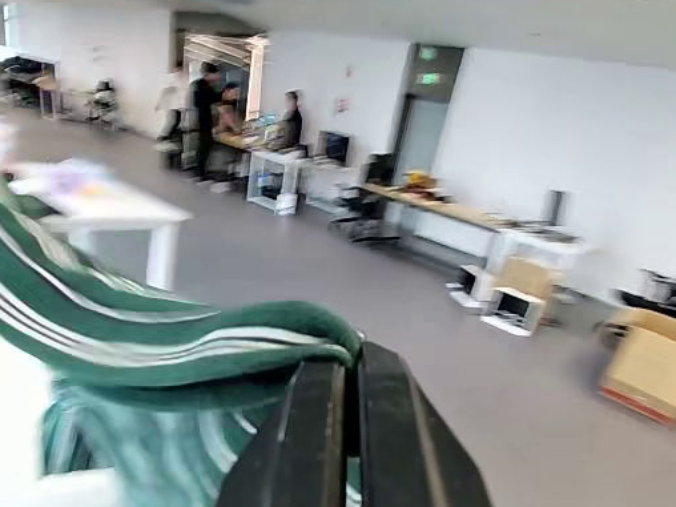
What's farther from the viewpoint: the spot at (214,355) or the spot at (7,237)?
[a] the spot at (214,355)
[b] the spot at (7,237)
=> b
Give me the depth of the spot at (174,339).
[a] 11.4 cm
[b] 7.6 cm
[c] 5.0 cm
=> a
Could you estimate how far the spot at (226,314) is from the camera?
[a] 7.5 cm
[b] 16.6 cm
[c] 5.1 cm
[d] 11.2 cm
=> d
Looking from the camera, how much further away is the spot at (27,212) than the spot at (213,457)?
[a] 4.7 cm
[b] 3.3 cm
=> a
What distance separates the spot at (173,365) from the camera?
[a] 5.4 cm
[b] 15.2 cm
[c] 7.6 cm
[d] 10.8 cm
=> d
